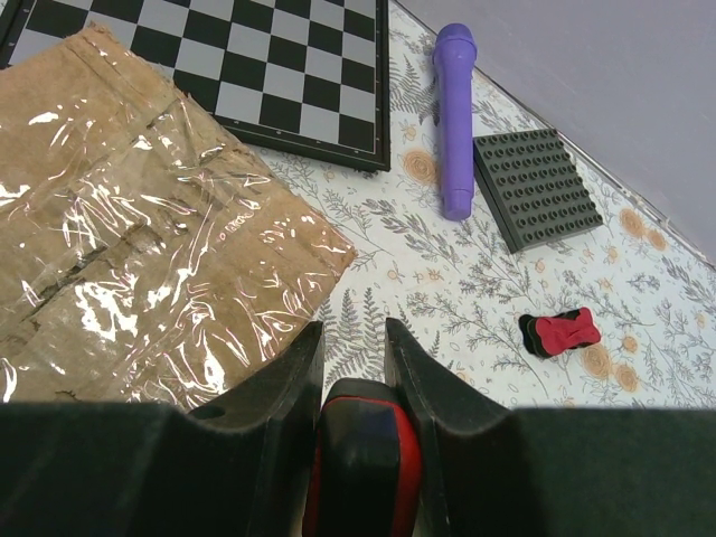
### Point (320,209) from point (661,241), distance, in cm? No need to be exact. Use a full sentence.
The distance separating point (320,209) and point (661,241) is roughly 44cm.

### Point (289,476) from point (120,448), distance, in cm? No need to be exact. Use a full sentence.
The distance separating point (289,476) and point (120,448) is roughly 5cm.

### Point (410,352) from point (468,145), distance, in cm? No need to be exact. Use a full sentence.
The distance separating point (410,352) and point (468,145) is roughly 37cm.

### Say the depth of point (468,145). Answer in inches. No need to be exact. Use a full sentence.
Point (468,145) sits 17in from the camera.

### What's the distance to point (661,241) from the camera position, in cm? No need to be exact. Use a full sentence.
Seen from the camera, point (661,241) lies at a depth of 54cm.

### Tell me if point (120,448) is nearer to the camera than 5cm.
yes

